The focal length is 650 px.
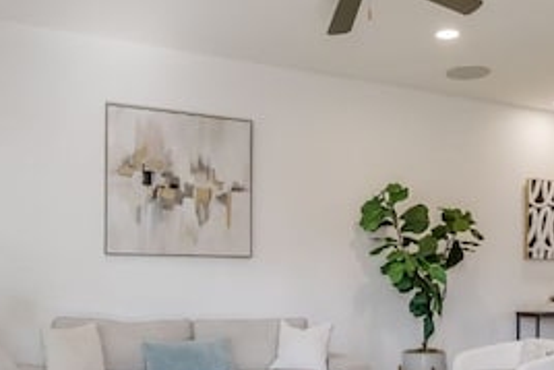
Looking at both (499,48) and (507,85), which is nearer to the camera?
(499,48)

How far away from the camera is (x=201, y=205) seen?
201 inches

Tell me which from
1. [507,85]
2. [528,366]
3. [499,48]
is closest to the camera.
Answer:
[528,366]

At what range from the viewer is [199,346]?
4.48 m

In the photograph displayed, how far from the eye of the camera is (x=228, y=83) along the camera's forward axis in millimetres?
5368

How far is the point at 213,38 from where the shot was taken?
16.1 ft

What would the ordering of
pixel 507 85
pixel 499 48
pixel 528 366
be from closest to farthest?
pixel 528 366 < pixel 499 48 < pixel 507 85

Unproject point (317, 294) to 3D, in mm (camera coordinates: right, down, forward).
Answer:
(346, 927, 5392)

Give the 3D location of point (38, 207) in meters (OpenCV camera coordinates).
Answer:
(-1.63, 0.19, 4.78)

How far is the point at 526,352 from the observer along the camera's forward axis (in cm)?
393

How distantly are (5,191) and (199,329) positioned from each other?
1.60 m

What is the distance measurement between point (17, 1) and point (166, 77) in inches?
43.5

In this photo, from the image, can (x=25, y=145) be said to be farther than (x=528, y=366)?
Yes

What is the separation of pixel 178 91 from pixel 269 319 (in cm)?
187

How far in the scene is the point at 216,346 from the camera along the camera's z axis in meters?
4.54

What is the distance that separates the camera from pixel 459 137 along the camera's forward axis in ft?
20.0

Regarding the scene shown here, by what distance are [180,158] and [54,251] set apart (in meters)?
1.12

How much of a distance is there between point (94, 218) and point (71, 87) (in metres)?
0.93

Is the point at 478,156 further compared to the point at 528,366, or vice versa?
the point at 478,156

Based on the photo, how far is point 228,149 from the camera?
5.25 m

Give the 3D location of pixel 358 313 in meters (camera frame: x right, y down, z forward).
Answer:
(0.71, 1.12, 5.52)

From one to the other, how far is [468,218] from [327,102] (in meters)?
1.55

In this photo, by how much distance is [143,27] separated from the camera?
4.81 m
